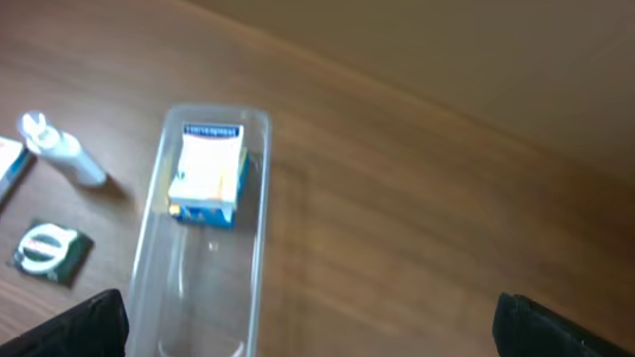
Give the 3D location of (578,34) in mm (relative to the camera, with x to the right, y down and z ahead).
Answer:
(320, -176, 460)

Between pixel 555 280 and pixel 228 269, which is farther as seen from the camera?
pixel 555 280

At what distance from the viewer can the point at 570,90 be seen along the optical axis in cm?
53.1

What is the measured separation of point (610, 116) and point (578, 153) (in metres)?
0.098

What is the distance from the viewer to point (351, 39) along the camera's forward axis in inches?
24.18

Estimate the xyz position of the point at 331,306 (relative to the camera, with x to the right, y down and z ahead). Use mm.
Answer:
(18, 167, 507)

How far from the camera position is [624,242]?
1.978 ft

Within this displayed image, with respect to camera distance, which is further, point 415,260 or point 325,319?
point 415,260

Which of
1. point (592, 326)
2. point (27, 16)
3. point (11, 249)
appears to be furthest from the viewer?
point (27, 16)

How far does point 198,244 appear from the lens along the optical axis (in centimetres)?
51.6

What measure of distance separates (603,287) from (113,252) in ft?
2.285

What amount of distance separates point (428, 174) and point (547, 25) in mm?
256

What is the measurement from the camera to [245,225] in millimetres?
535

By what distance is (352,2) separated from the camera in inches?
21.78

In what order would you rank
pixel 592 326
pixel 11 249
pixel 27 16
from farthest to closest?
pixel 27 16 > pixel 592 326 > pixel 11 249

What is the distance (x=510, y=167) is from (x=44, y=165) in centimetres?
70.6

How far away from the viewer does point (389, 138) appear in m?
0.624

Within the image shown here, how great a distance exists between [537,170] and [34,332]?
27.79 inches

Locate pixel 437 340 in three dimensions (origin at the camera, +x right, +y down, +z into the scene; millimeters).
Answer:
(158, 213, 506)

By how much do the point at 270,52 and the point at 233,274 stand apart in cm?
38.1

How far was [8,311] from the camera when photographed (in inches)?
17.98

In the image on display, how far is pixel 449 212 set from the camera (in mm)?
584

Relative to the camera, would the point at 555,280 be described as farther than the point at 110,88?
No
